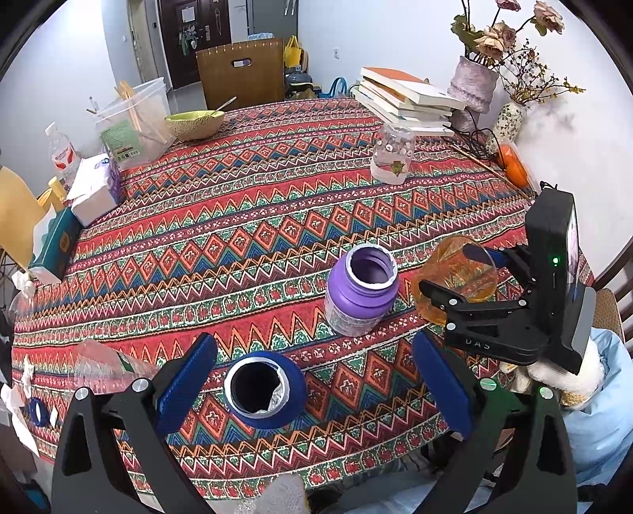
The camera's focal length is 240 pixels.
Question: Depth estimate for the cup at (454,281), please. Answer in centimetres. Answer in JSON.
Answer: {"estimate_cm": 20.3}

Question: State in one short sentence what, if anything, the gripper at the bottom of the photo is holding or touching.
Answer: The gripper does not appear to be holding anything.

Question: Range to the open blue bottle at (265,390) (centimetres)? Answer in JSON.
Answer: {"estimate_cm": 13.7}

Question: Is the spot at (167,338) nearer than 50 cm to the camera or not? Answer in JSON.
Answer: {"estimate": true}

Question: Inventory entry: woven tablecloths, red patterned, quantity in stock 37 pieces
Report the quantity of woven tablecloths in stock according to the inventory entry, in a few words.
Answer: 37 pieces

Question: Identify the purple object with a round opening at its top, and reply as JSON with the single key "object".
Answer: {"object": "open container"}

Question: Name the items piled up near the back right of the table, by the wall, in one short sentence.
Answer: They are a stack of books.

